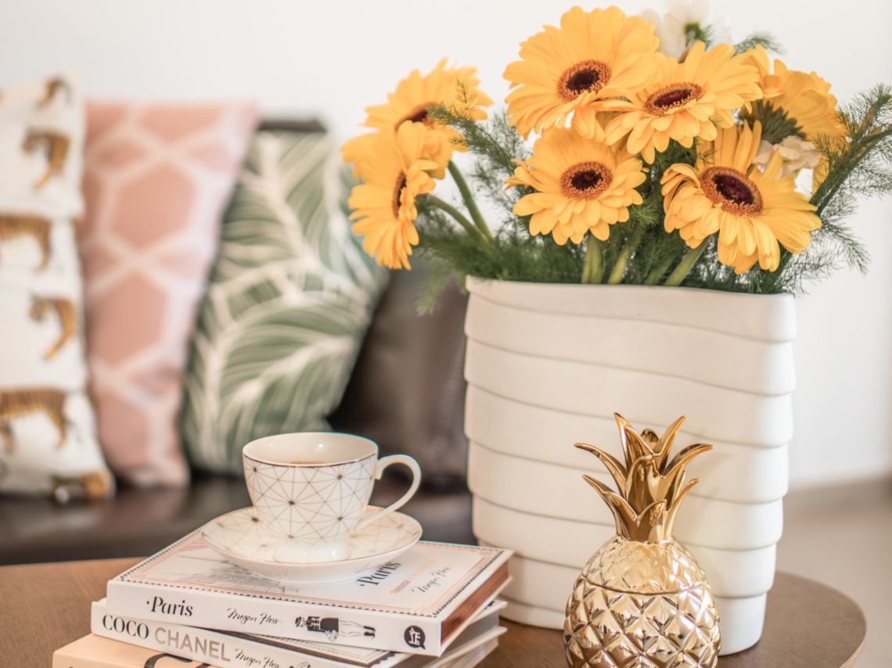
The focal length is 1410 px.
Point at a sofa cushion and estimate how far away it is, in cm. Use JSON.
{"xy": [151, 266], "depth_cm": 166.6}
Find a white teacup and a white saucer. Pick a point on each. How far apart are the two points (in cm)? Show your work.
White teacup: pixel (317, 489), depth ≈ 91.6 cm
White saucer: pixel (262, 547), depth ≈ 94.4 cm
Offset in the image plane ≈ 5.7 cm
Depth offset = 94.4 - 91.6 = 2.8 cm
Straight-line distance = sqrt(offset in the image plane^2 + depth offset^2) = sqrt(5.7^2 + 2.8^2) = 6.4 cm
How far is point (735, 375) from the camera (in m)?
0.925
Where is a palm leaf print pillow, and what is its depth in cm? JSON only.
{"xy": [278, 304], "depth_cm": 165.9}
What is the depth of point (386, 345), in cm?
164.4
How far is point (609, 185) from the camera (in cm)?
89.4
